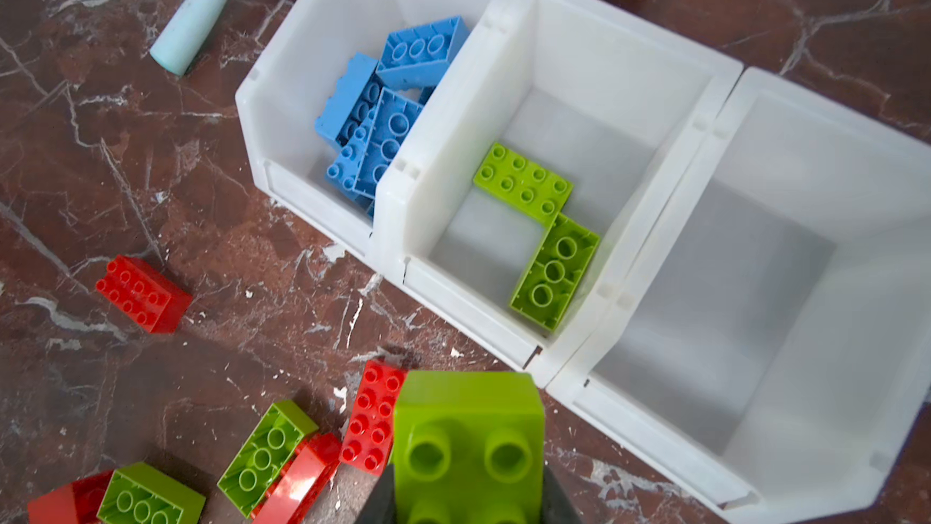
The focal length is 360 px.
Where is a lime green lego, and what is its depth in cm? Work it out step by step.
Pixel: (467, 456)
Opposite edges: (395, 481), (541, 484)
Size in pixels = √((541 − 395)² + (484 − 481)²) = 146 px
Actual size ≈ 3.1 cm
Distance from the camera = focal length × actual size ÷ size in pixels = 360 × 3.1 ÷ 146 = 7.6 cm
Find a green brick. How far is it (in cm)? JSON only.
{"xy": [150, 507], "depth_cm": 25.1}
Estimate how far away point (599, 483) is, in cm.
22.8
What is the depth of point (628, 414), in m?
0.190
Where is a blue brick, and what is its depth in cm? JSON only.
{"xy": [420, 48], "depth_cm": 25.0}
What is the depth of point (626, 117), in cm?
23.8
